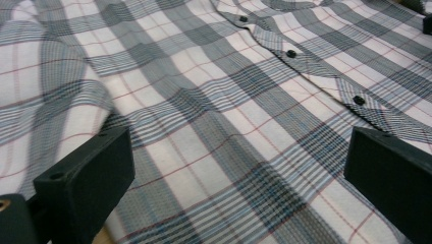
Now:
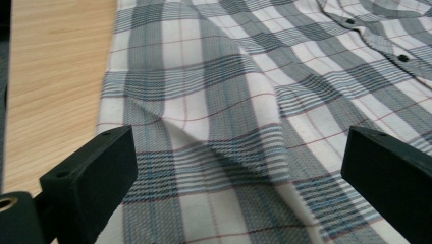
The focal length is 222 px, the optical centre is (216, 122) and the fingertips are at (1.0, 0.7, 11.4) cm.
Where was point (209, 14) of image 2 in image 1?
[82, 29]
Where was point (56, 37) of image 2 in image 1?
out of view
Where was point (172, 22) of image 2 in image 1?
[5, 48]
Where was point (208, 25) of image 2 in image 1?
[52, 47]
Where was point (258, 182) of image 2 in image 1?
out of view
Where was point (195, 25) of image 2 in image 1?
[34, 49]
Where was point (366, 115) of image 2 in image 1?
[237, 128]
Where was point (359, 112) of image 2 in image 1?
[224, 128]
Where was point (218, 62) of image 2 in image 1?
[57, 93]
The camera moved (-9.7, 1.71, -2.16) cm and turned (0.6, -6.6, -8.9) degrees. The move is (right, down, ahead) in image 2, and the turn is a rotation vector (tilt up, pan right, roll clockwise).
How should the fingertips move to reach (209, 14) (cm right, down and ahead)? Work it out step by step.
Match in image 1: (82, 29)
Lens distortion: small
Without the rotation = (82, 29) rotated by (-0.6, 6.6, 8.9) degrees = (130, 20)
Parallax in x = 130 - 209 = -79 px
Pixels from centre = 130 - 216 = -86 px
Depth = (focal length * move right - pixels from centre * move ahead) / parallax = (222 * (-9.7) - (-86) * (-2.16)) / (-79) = (-2153.4 - 185.76) / (-79) = -2339.16 / (-79) = 29.6 cm
Right of the camera = (x - centre x) * depth / focal length = (209 - 216) * 29.6 / 222 = -0.9 cm
Down from the camera = (y - centre y) * depth / focal length = (14 - 122) * 29.6 / 222 = -14.4 cm
Offset = (right, down, depth) - fingertips = (-0.9, -14.4, 29.6) - (1.0, 0.7, 11.4) = (-1.9, -15.1, 18.2) cm
Between the fingers? no
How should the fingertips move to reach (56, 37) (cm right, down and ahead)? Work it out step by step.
Match in image 1: out of view, so can't triangulate
Depth ~ 24.7 cm
Right of the camera ~ -18.0 cm
Down from the camera ~ -9.6 cm
Offset = (right, down, depth) - fingertips = (-18.0, -9.6, 24.7) - (1.0, 0.7, 11.4) = (-19.0, -10.3, 13.3) cm
Between the fingers? no
